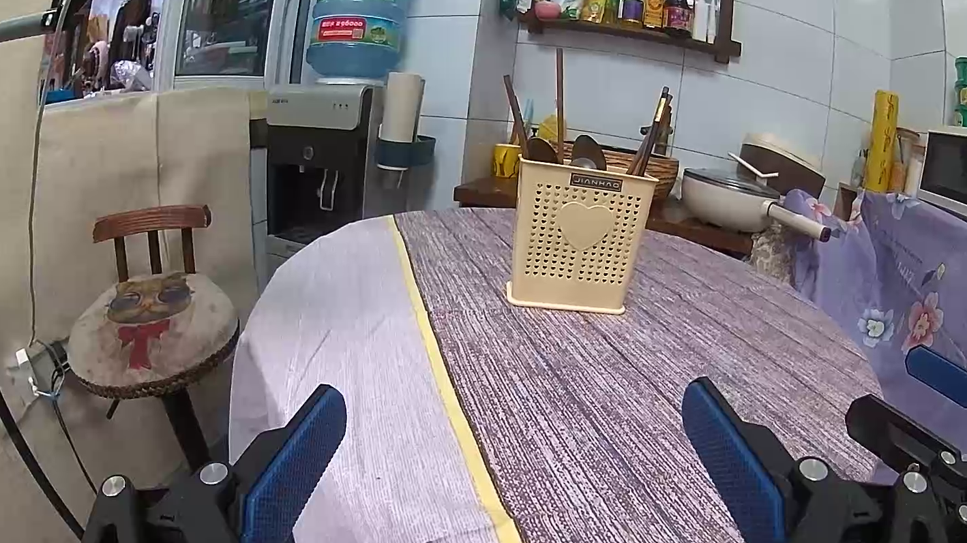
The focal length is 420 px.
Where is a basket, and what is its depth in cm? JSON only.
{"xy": [581, 221], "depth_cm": 40.9}
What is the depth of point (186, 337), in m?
0.44
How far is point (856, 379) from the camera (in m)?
0.34
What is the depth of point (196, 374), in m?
0.42
